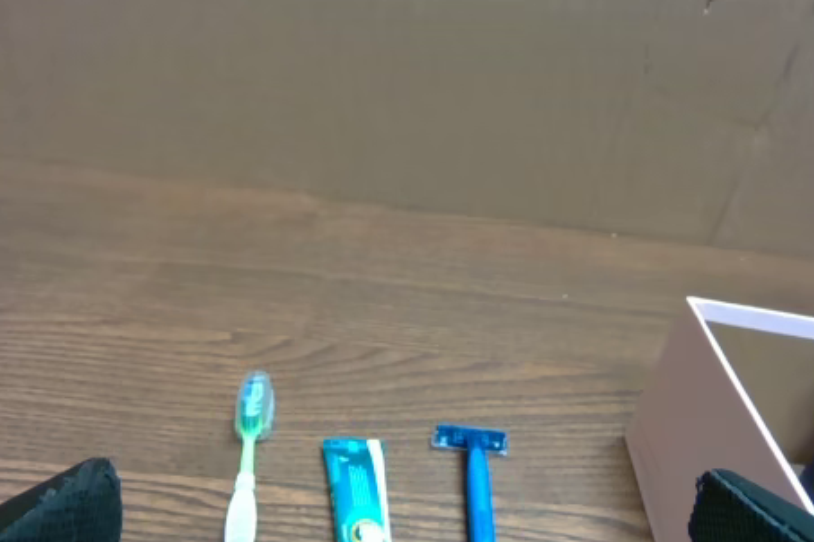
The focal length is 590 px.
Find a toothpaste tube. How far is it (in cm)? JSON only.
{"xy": [356, 462], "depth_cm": 30.0}
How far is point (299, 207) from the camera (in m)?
0.58
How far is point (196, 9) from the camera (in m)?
0.51
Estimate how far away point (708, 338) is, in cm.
27.2
